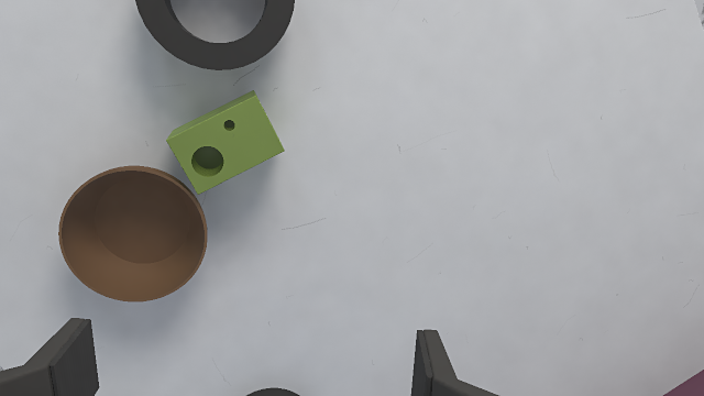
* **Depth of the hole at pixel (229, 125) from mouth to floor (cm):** 1.5
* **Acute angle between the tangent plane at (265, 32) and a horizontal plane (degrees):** 0
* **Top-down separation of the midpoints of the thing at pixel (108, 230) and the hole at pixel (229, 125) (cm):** 11.8
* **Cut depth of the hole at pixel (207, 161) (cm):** 3.0
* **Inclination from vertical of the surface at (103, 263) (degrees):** 28
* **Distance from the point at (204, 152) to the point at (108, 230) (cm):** 11.2
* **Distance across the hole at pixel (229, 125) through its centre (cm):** 0.8
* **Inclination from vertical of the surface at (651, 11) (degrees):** 90
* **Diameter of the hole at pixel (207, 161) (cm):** 2.4
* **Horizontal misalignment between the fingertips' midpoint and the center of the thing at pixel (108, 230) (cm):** 10.5
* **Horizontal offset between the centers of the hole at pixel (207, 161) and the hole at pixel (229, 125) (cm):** 3.3
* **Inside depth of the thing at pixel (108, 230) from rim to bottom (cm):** 4.3
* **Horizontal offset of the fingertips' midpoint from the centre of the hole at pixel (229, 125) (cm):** 3.0
